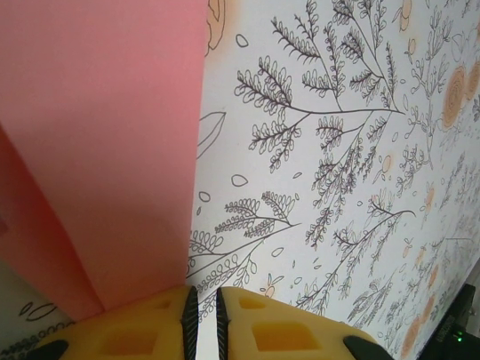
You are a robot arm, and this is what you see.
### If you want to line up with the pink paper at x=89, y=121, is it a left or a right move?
Left, that's it.

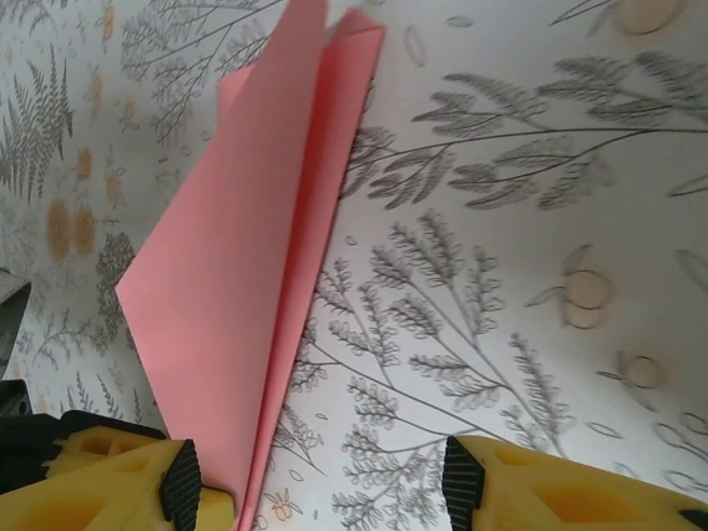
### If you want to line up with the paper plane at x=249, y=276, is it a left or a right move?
Left, that's it.

